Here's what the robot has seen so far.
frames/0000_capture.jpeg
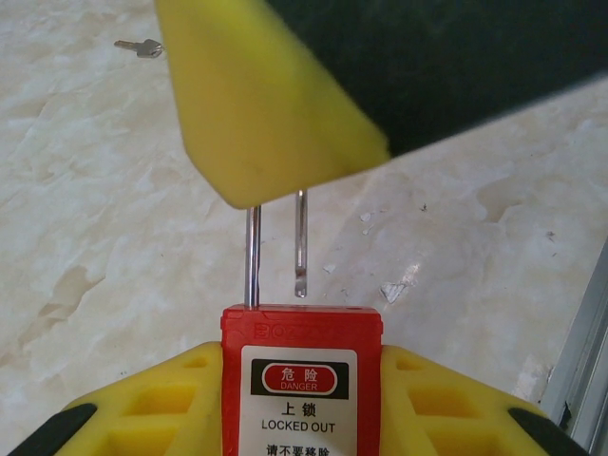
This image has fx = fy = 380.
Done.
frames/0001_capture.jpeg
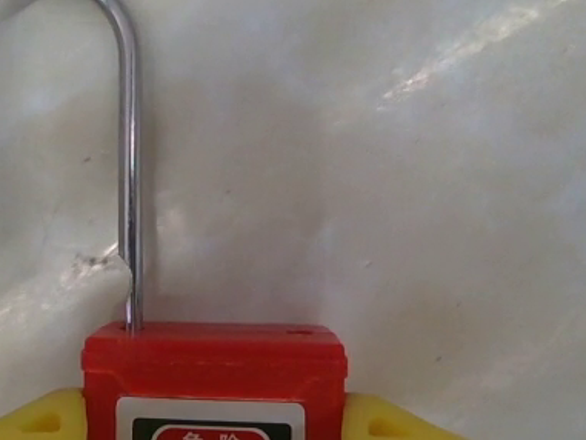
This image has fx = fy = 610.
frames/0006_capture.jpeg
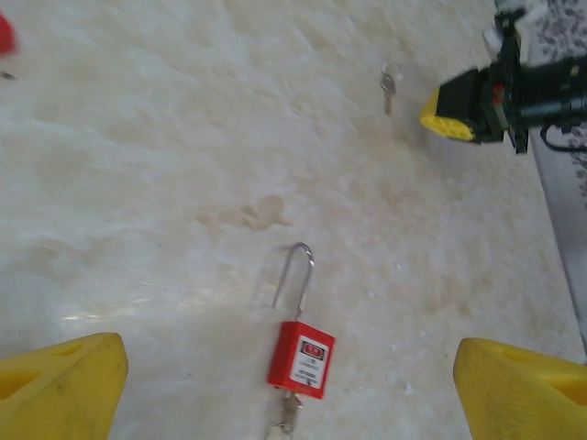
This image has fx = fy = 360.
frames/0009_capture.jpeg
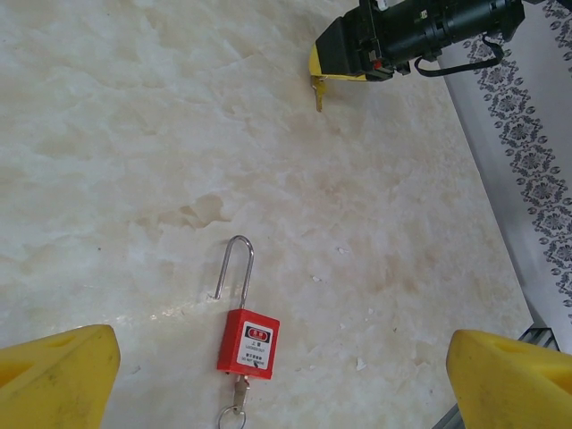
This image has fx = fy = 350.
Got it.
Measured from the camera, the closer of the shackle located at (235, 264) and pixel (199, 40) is the shackle located at (235, 264).
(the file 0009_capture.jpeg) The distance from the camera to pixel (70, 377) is 7.5 cm.
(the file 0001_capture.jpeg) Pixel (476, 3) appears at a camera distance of 10.6 cm.
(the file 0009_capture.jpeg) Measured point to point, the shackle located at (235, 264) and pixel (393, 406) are 22.9 cm apart.
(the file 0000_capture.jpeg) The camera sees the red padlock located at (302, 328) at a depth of 8.7 cm.
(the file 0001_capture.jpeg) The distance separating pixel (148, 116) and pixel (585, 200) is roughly 7.6 cm.
